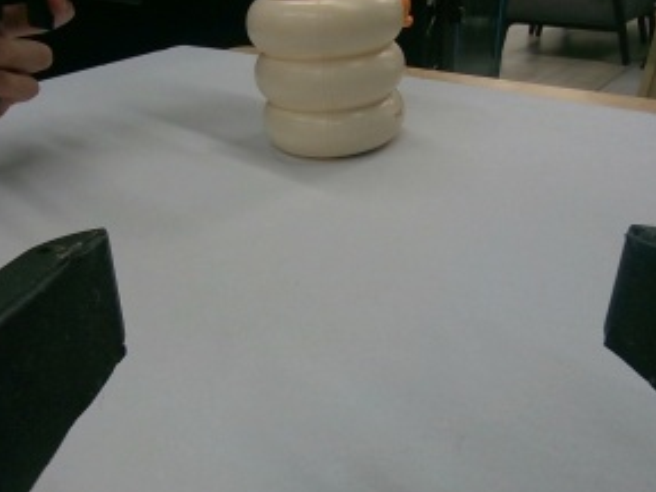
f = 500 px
the surface at (23, 211) range from camera (metres): 0.309
the surface at (196, 182) range from camera (metres): 0.324
the surface at (604, 107) range from camera (metres): 0.379
the surface at (502, 291) range from camera (metres): 0.210
the surface at (239, 427) range from camera (metres): 0.163
